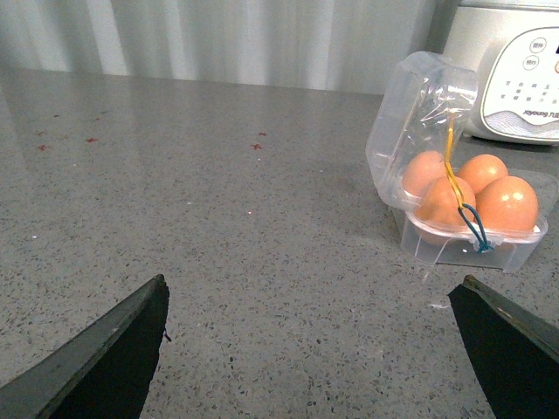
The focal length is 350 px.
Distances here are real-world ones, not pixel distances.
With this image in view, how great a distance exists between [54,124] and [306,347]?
475 millimetres

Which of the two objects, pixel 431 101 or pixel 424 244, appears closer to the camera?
pixel 431 101

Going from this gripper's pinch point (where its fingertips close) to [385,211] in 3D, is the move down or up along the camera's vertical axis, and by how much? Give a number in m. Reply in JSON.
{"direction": "up", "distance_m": 0.024}

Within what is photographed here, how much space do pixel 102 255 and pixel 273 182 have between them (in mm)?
180

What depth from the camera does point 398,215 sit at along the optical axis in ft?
0.99

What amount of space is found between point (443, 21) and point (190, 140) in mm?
549

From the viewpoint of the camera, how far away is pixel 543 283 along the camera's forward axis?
257 millimetres

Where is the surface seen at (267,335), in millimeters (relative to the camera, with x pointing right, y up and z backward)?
(-7, -71, -205)

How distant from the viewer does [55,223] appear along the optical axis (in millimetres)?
286

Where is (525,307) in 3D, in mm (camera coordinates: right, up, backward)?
(168, -63, -235)

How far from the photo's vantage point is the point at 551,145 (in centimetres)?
50.9

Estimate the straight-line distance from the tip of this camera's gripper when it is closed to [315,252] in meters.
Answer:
0.17

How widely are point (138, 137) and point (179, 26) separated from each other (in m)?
0.37

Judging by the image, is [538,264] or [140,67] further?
[140,67]

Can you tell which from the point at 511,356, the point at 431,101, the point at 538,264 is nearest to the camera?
the point at 511,356

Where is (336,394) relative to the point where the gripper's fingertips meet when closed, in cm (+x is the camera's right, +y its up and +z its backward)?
(2.1, -7.1, -7.5)

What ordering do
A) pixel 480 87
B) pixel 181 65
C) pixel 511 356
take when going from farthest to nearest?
pixel 181 65 → pixel 480 87 → pixel 511 356

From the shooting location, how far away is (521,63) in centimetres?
43.1

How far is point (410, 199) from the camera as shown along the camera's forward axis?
0.27 metres

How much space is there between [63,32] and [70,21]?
31 mm

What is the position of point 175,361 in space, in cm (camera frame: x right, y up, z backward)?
(-5.6, -8.0, -18.8)

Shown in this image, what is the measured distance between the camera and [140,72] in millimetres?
754

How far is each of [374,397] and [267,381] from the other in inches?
2.17

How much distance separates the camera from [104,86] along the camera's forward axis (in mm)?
673

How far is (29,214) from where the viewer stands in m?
0.30

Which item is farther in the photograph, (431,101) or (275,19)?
(275,19)

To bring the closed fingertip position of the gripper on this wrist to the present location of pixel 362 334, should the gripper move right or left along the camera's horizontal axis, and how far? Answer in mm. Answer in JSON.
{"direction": "right", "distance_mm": 42}
